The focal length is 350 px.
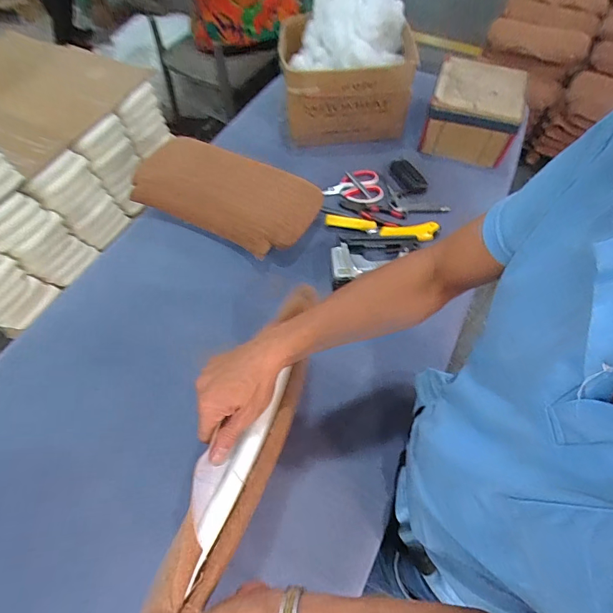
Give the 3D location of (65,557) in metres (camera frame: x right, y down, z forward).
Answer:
(-0.366, 0.382, 0.537)

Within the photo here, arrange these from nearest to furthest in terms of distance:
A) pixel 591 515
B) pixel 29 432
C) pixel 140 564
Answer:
1. pixel 591 515
2. pixel 140 564
3. pixel 29 432

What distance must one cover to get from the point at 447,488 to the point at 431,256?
0.237 metres

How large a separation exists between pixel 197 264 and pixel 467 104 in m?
0.704

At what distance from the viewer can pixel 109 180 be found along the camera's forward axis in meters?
1.508

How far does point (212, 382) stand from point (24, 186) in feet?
4.285

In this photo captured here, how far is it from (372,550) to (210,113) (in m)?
2.323

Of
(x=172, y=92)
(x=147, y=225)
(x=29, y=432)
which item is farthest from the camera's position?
(x=172, y=92)

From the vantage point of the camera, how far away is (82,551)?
54.2cm

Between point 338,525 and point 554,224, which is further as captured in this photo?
point 338,525

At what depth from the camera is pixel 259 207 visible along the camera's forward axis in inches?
29.14

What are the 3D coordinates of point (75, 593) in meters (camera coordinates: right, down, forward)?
(-0.334, 0.415, 0.511)

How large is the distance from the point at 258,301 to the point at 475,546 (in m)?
0.544

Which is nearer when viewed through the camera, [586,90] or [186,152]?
[186,152]

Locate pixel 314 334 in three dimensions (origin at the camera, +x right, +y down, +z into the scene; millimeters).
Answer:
(9, 31, 388)

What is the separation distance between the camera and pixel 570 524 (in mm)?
198

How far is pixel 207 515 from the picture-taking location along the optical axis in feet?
1.133

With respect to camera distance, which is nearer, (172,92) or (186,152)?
(186,152)

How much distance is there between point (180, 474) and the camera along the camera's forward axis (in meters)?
0.571

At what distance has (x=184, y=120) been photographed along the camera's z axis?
2127 mm

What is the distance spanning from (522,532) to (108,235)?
1765 mm

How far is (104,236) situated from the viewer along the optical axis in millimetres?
1571

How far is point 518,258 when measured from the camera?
30.4 cm
